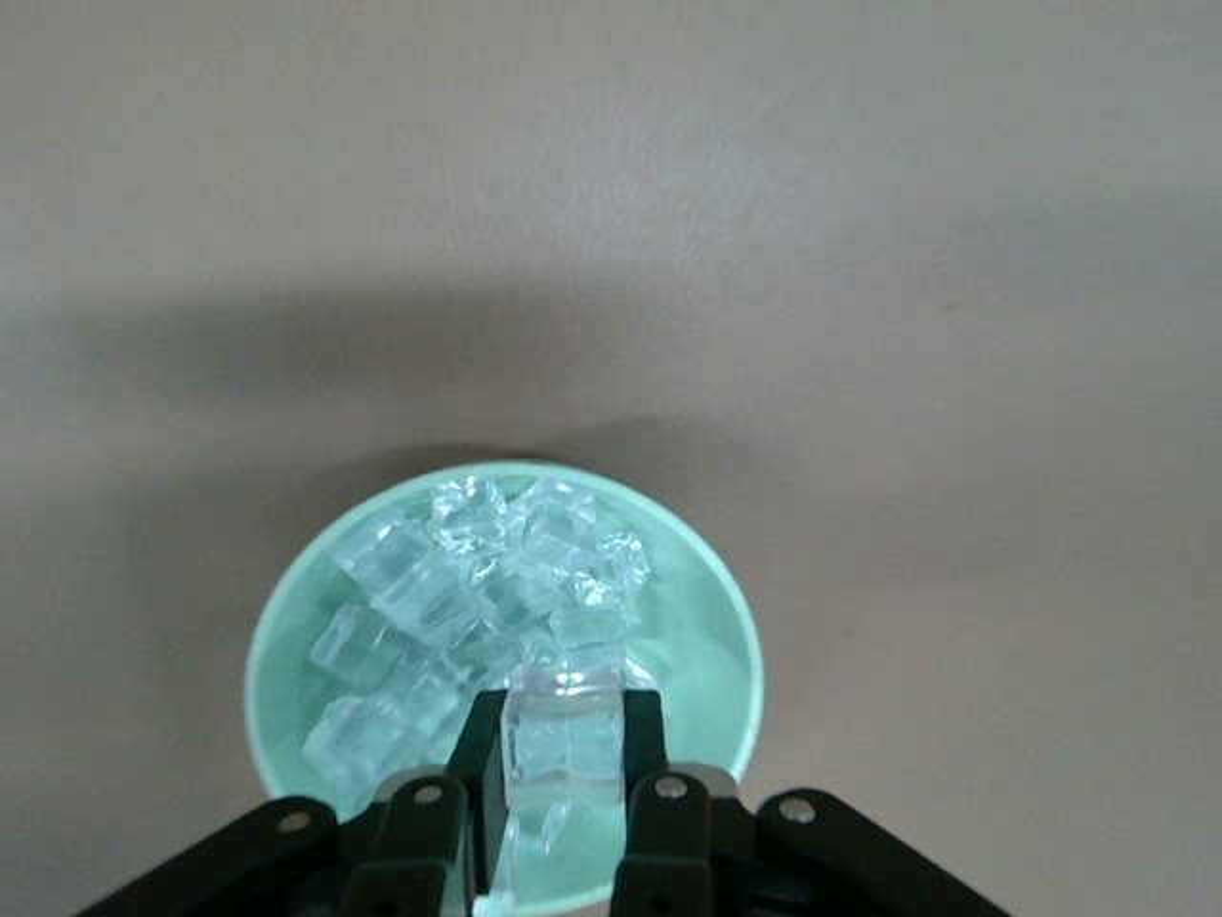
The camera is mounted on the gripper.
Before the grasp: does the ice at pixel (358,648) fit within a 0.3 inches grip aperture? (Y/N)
N
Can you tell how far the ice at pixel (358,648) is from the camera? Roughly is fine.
8 inches
